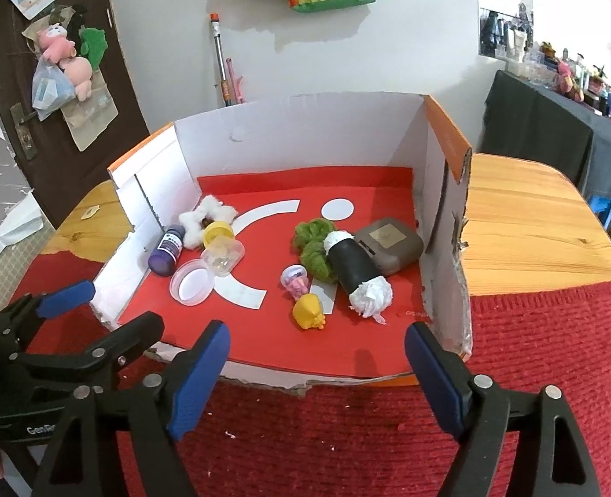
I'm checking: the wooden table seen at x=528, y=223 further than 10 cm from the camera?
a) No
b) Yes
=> b) Yes
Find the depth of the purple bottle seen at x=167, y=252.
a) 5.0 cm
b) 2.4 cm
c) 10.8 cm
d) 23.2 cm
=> d) 23.2 cm
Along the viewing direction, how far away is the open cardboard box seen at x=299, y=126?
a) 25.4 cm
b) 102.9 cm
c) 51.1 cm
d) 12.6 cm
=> a) 25.4 cm
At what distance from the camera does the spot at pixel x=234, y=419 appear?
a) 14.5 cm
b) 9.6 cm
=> a) 14.5 cm
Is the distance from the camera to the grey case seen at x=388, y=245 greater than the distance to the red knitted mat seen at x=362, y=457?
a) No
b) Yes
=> b) Yes
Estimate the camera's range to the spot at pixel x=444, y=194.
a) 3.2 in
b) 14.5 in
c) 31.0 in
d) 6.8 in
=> d) 6.8 in
